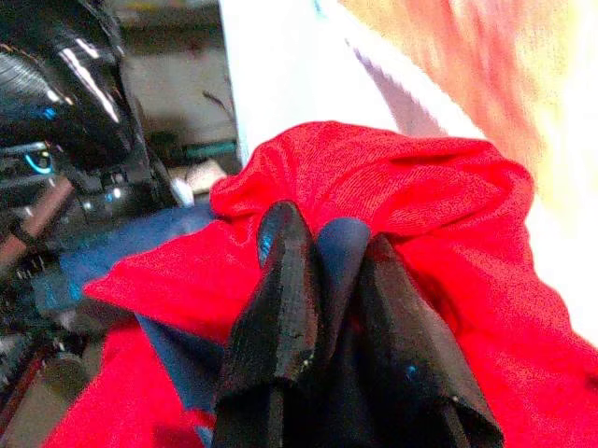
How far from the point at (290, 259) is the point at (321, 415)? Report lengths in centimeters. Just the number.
2.7

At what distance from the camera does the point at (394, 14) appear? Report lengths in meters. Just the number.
0.214

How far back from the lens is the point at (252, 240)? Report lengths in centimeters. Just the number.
10.7

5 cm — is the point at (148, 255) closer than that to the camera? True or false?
False

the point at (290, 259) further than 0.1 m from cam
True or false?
False

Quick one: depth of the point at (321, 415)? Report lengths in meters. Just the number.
0.061

